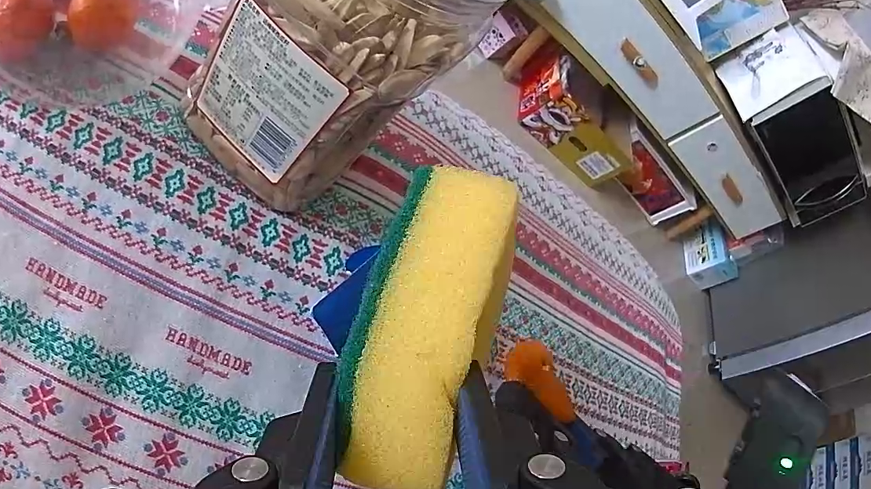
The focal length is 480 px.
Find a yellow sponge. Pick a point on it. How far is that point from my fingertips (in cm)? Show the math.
Where the fingertips would meet: at (400, 379), depth ≈ 13.1 cm
Yellow sponge: at (430, 310), depth ≈ 12.2 cm
Forward = object depth - fingertip depth = 12.2 - 13.1 = -0.9 cm
Right of the fingertips ≈ 0.8 cm
Down from the fingertips ≈ -2.0 cm
Straight-line distance = sqrt(forward^2 + right^2 + down^2) = sqrt((-0.9)^2 + 0.8^2 + (-2.0)^2) = 2.3 cm
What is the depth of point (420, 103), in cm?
34.0
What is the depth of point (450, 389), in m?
0.115
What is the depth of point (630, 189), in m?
1.288
